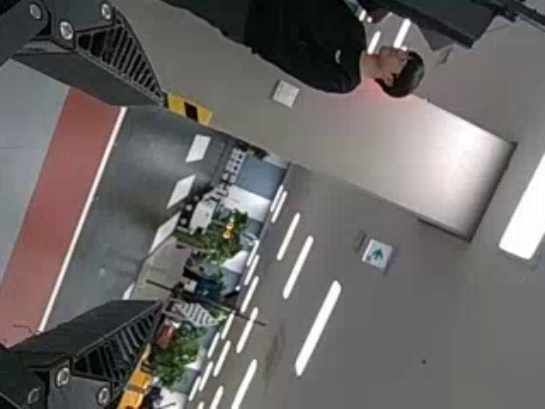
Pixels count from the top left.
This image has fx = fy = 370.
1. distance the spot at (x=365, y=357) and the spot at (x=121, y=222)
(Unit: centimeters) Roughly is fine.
309 centimeters
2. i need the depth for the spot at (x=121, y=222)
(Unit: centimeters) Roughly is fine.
445 centimeters
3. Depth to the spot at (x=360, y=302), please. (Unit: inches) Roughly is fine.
147 inches
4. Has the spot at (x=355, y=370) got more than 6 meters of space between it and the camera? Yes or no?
No
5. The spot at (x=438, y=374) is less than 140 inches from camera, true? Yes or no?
Yes
